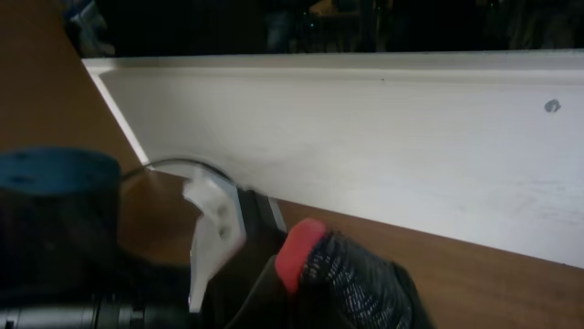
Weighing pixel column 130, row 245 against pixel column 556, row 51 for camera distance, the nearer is pixel column 556, row 51.
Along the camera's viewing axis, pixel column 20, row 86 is 70.3 cm out.
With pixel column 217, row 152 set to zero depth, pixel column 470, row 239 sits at -19.6 cm.
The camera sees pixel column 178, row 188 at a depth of 95.9 cm.
